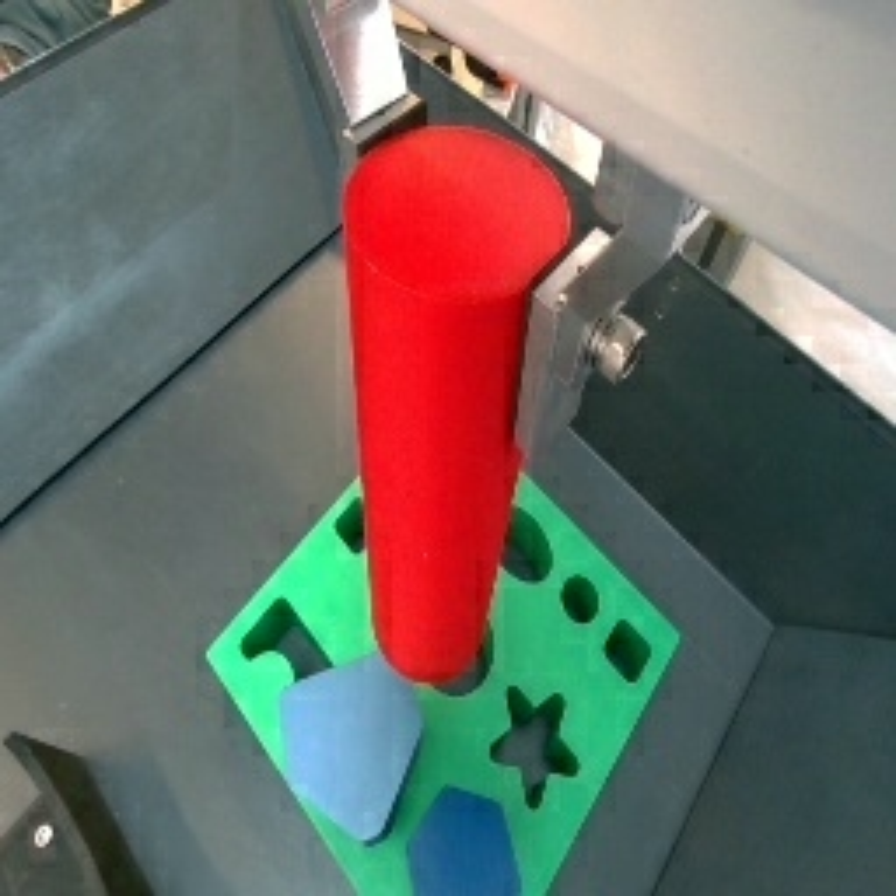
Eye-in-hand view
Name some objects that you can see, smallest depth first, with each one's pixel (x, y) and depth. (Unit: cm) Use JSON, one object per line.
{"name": "blue pentagon block", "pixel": [463, 845], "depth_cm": 23.0}
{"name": "blue pentagon block", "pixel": [351, 733], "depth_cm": 25.0}
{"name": "green shape sorting board", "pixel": [568, 635], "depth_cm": 37.2}

